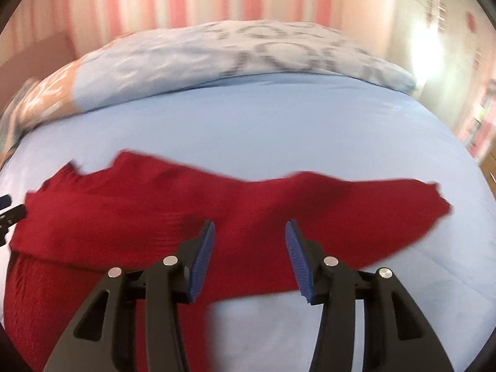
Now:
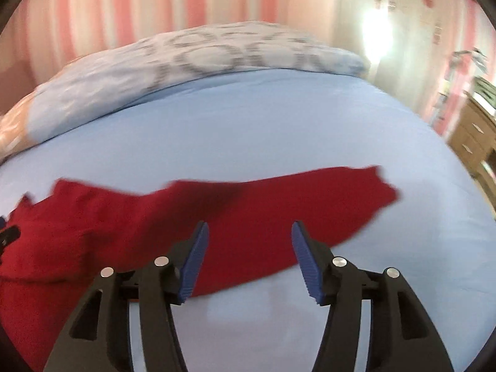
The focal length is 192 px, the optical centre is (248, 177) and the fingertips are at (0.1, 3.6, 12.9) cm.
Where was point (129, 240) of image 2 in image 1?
[241, 229]
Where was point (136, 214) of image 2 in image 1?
[246, 201]
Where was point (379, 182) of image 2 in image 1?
[438, 197]
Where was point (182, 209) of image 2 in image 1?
[304, 201]
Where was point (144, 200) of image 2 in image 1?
[255, 187]
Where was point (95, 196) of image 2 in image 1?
[181, 175]
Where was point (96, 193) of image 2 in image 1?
[181, 172]
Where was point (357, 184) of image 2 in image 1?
[423, 196]
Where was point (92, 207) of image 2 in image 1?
[180, 187]
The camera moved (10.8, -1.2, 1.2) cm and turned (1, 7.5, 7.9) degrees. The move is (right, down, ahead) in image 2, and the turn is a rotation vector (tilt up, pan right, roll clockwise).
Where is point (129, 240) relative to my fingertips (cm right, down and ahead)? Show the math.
Same point in image 1: (241, 229)
Lens distortion: too large to triangulate
Depth by eye ≈ 17.4 cm
Right of the camera ≈ -13.2 cm
Down from the camera ≈ 6.9 cm
Offset = (right, down, depth) - fingertips = (-13.2, 6.9, 17.4) - (0.1, 3.6, 12.9) = (-13.3, 3.3, 4.5) cm
Would closing now pinch that exact spot? no
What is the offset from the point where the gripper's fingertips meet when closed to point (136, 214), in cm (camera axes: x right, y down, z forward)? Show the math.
Same point in image 1: (246, 201)
Lens distortion: too large to triangulate
Depth by eye ≈ 19.9 cm
Right of the camera ≈ -13.3 cm
Down from the camera ≈ 4.4 cm
Offset = (right, down, depth) - fingertips = (-13.3, 4.4, 19.9) - (0.1, 3.6, 12.9) = (-13.4, 0.8, 7.0) cm
Would closing now pinch that exact spot? no
